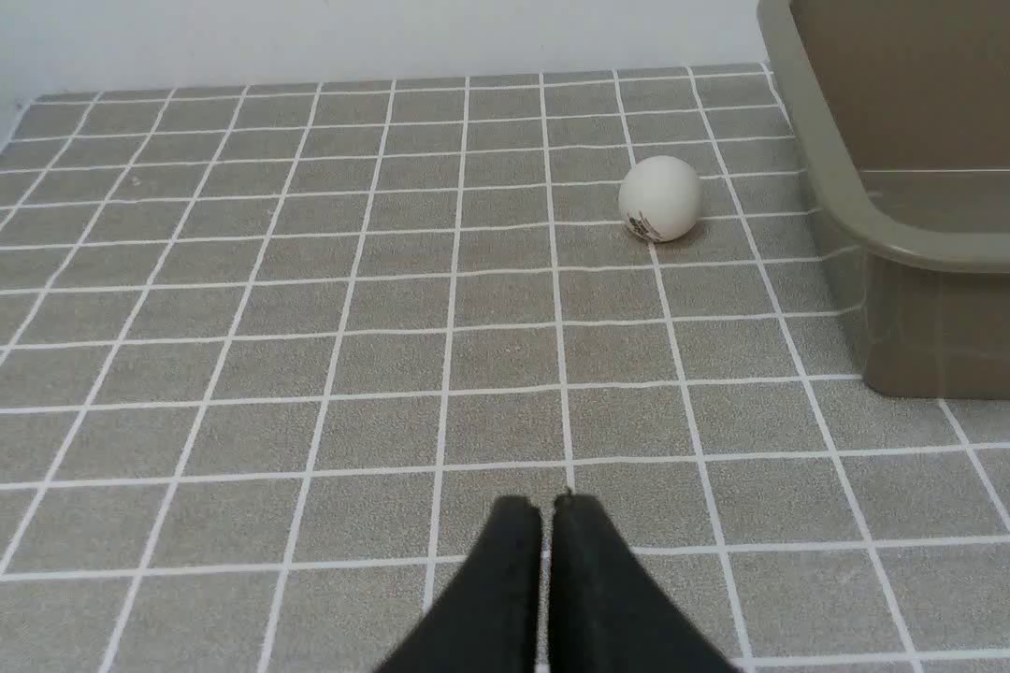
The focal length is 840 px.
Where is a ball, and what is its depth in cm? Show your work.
Position in the image: (660, 198)
Opposite edges: (659, 155), (659, 243)
Apparent size = 243 - 155 = 88 px
Physical size ~ 4.2 cm
Distance = focal length * physical size / apparent size = 840 * 4.2 / 88 = 40.1 cm
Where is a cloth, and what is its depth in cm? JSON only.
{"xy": [299, 355], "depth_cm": 34.8}
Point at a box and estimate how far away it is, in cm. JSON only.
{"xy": [954, 319], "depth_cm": 28.5}
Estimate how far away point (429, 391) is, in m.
0.334
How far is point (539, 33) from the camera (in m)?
0.537
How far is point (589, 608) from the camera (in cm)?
8.4
